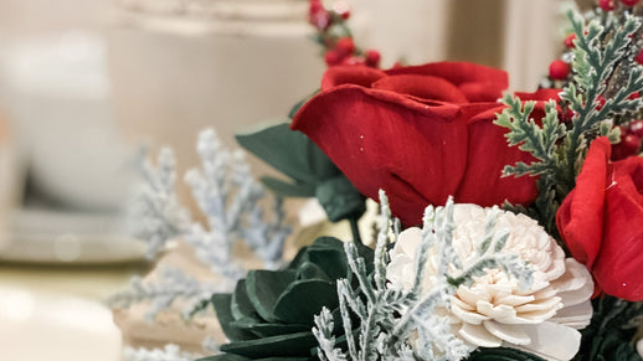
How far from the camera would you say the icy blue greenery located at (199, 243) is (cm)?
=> 67.2 cm.
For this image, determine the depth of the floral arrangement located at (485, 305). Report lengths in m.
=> 0.560 m.
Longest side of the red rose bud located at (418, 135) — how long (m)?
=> 0.064 m.
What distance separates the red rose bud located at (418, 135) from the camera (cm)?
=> 58.8 cm.
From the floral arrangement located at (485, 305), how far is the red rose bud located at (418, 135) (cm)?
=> 5.8 cm.
